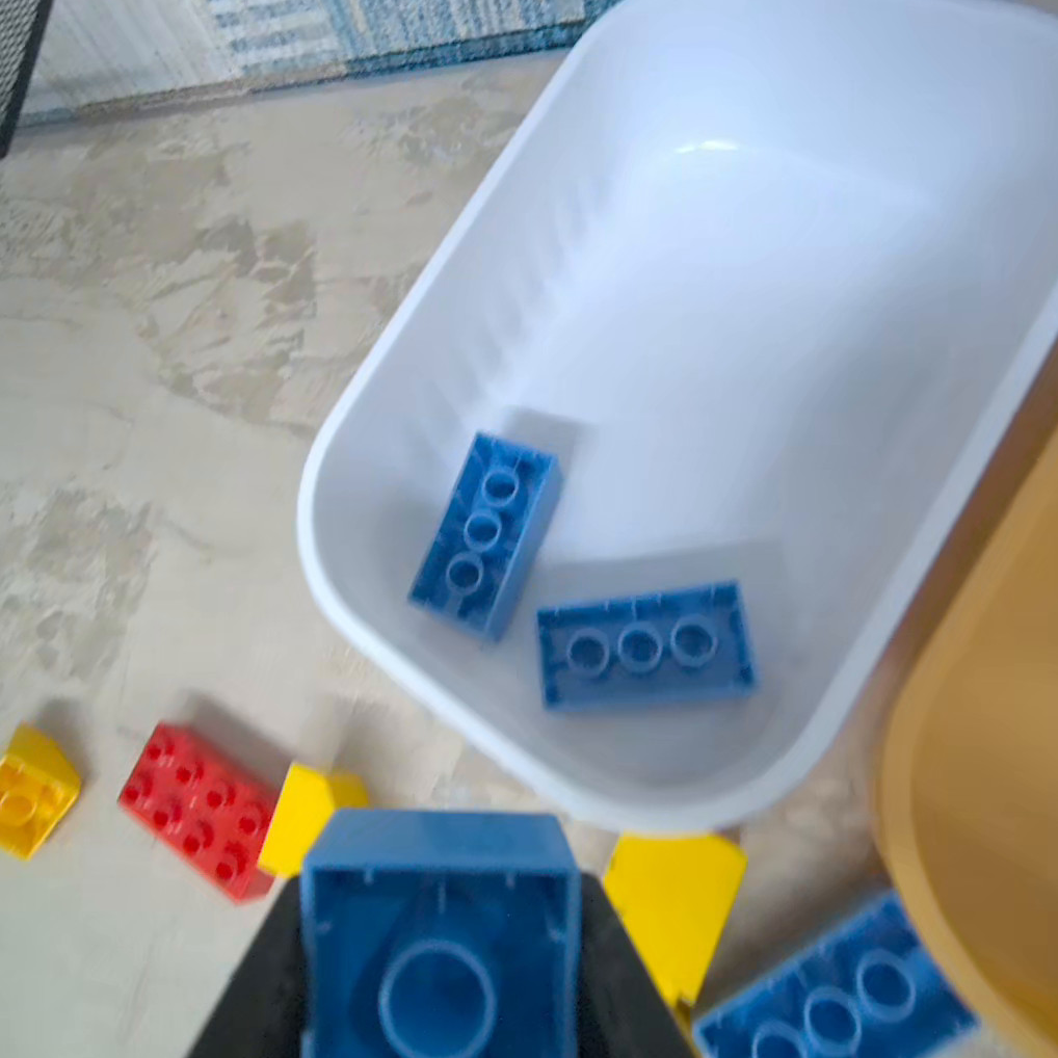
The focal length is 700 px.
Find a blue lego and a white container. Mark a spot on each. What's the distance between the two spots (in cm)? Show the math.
Blue lego: pixel (440, 993), depth ≈ 7.4 cm
White container: pixel (315, 497), depth ≈ 22.0 cm
Offset across the image ≈ 6.8 cm
Depth offset = 22.0 - 7.4 = 14.6 cm
Distance = sqrt(offset across the image^2 + depth offset^2) = sqrt(6.8^2 + 14.6^2) = 16.1 cm
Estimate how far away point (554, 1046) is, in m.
0.074
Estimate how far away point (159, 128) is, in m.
0.405
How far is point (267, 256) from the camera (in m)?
0.349
